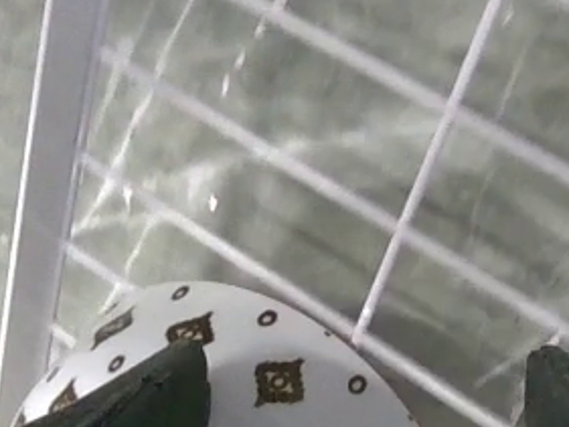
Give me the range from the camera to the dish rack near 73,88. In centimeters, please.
25.8 cm
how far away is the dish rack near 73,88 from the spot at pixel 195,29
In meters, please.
0.052 m
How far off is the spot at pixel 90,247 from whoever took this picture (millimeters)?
273 mm
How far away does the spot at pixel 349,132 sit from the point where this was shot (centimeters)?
20.8 cm
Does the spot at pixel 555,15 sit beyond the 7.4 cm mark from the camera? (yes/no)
yes
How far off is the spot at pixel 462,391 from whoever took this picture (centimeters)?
20.9 cm
